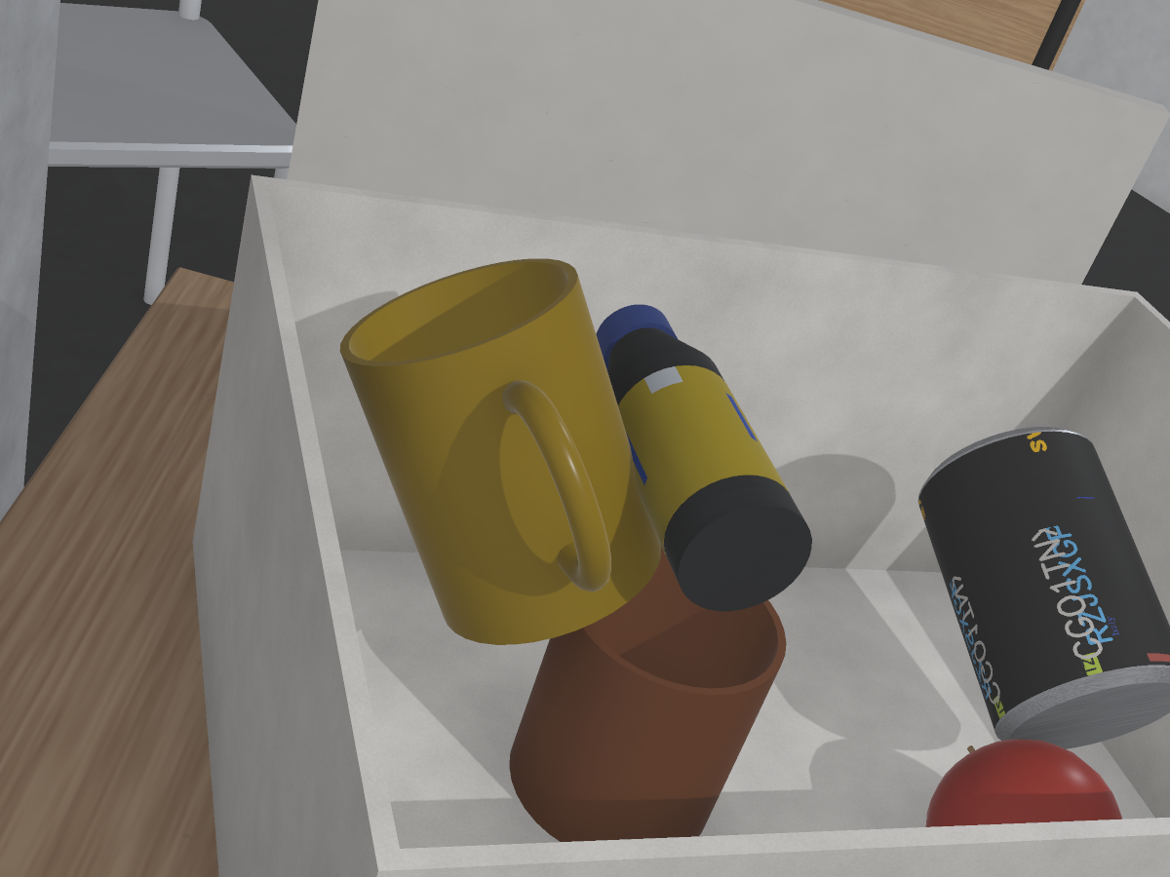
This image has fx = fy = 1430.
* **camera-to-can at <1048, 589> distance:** 21in
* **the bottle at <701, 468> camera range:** 18in
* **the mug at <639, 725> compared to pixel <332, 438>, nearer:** The mug at <639, 725>
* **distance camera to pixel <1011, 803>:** 20in
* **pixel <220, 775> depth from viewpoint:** 19in
